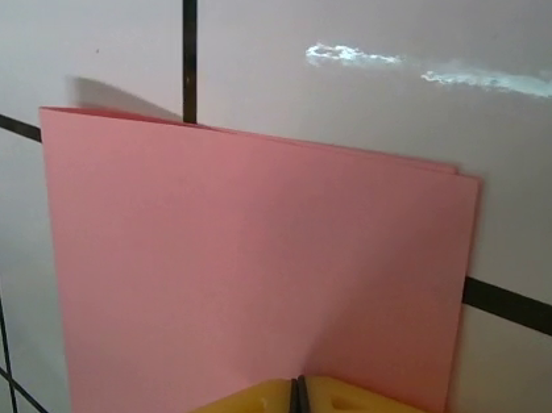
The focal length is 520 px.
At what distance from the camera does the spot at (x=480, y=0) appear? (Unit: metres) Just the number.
0.060
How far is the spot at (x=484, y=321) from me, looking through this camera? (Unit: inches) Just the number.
2.7
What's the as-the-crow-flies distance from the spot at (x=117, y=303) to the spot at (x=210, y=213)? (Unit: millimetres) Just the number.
42
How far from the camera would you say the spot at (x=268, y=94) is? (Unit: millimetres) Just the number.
84
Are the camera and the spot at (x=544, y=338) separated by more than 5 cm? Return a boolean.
True
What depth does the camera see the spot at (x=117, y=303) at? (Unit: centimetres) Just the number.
12.2
